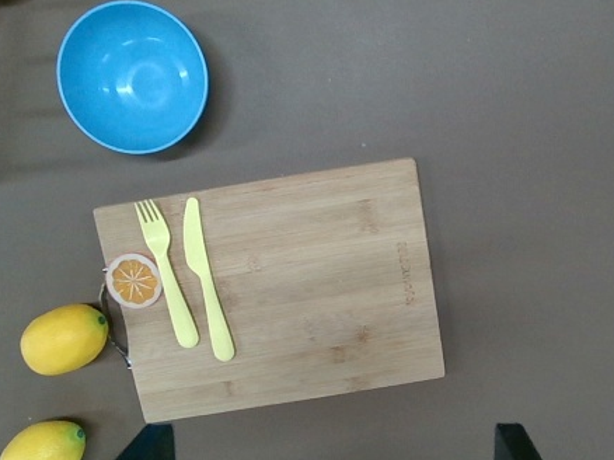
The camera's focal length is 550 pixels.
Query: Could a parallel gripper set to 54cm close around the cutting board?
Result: yes
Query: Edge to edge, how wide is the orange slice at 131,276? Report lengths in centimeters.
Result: 5.6cm
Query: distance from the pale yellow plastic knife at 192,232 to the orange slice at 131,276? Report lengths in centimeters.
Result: 7.9cm
